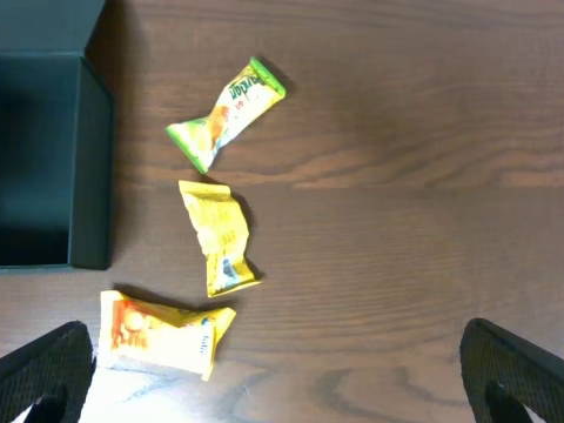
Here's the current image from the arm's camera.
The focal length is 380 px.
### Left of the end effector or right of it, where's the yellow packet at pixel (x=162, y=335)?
left

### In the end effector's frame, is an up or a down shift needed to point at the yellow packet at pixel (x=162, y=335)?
down

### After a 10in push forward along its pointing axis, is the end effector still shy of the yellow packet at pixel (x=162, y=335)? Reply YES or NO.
NO

